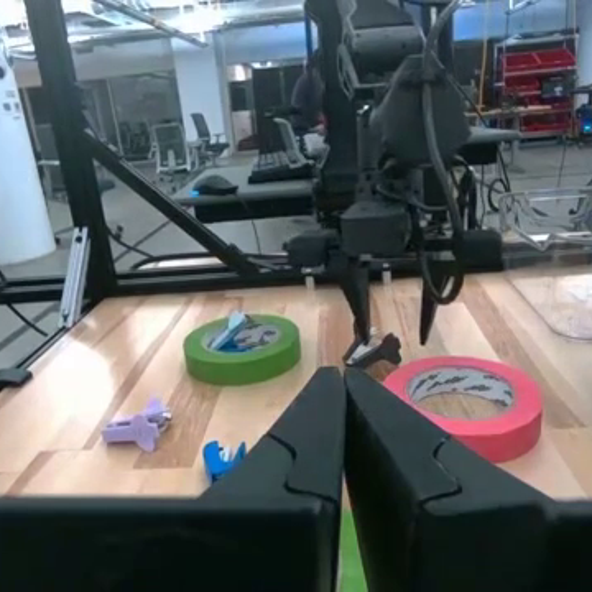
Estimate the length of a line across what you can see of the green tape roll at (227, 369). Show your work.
Real size ≈ 11.3 cm
Opposite edges: (186, 359), (300, 342)
Apparent size = √((300 - 186)² + (359 - 342)²) = 115 px
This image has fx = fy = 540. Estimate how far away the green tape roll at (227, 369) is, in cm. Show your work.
Depth = focal length · real size / apparent size = 540 · 11.3 / 115 = 53.1 cm
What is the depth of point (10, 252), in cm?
380.2
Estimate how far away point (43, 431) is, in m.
0.457
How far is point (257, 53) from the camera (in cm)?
451.2
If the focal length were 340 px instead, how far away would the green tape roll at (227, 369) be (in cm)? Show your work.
Depth = focal length · real size / apparent size = 340 · 11.3 / 115 = 33.4 cm
